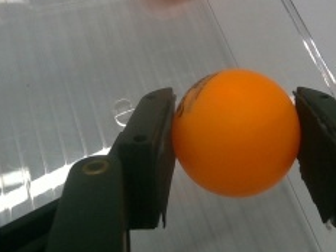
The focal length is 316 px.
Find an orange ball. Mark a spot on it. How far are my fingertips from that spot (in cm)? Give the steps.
Where the fingertips would meet: at (231, 115), depth ~ 11.4 cm
Orange ball: at (235, 132), depth ~ 8.2 cm
Forward = object depth - fingertip depth = 8.2 - 11.4 = -3.2 cm
Right of the fingertips ~ -0.1 cm
Down from the fingertips ~ 0.3 cm
Distance = sqrt(forward**2 + right**2 + down**2) = sqrt((-3.2)**2 + (-0.1)**2 + 0.3**2) = 3.2 cm
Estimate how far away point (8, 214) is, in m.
0.154
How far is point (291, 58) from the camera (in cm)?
21.7
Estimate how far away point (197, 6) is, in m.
0.216
